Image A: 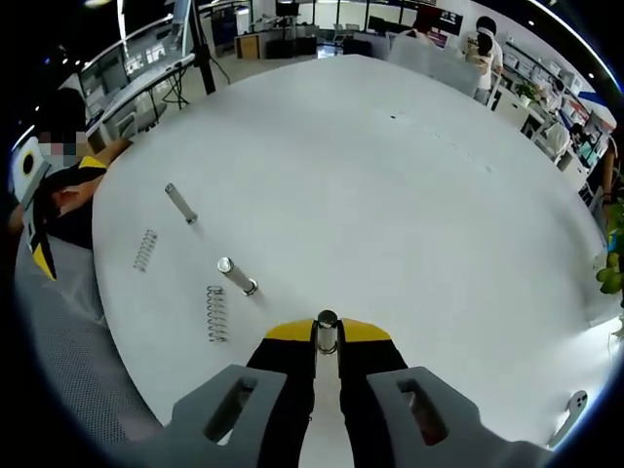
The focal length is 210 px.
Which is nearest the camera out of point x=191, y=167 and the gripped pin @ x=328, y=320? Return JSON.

{"estimate": "gripped pin @ x=328, y=320"}

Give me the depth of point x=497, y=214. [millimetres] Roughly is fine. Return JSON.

{"estimate_mm": 233}

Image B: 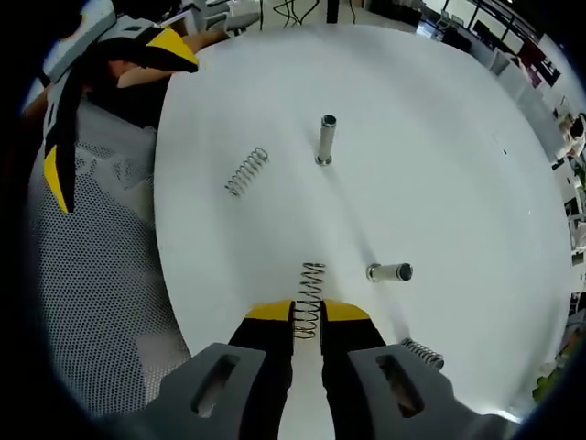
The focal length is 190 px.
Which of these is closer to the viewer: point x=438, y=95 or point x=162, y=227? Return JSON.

{"estimate": "point x=162, y=227"}

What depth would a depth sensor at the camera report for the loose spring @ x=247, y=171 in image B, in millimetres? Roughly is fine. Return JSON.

{"estimate_mm": 189}

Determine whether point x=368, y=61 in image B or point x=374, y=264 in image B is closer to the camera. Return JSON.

{"estimate": "point x=374, y=264 in image B"}

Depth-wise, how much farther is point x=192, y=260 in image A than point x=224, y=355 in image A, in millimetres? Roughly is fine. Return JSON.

{"estimate_mm": 46}

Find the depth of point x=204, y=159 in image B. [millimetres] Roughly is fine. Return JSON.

{"estimate_mm": 195}

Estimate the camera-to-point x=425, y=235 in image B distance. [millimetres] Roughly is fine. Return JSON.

{"estimate_mm": 170}

